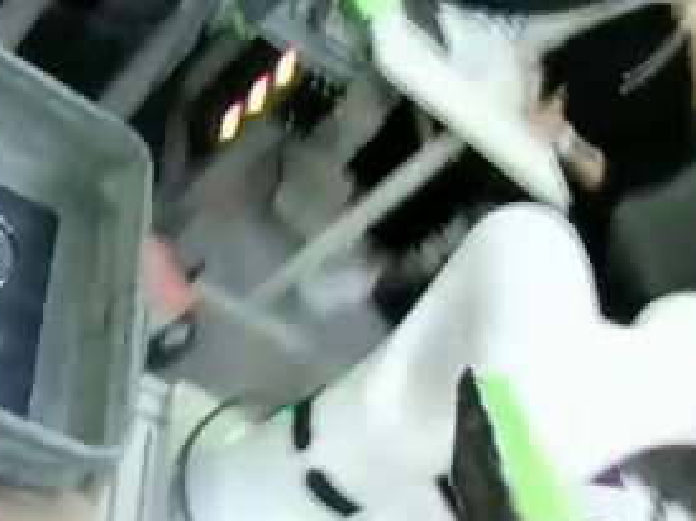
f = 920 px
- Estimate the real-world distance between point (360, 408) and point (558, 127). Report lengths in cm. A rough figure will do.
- 158 cm
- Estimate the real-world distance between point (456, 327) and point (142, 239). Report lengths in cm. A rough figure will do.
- 23 cm
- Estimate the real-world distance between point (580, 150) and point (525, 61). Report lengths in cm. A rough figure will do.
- 37 cm
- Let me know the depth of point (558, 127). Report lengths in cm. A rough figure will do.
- 215 cm
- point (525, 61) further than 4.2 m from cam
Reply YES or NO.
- NO
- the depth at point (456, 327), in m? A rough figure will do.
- 0.67 m
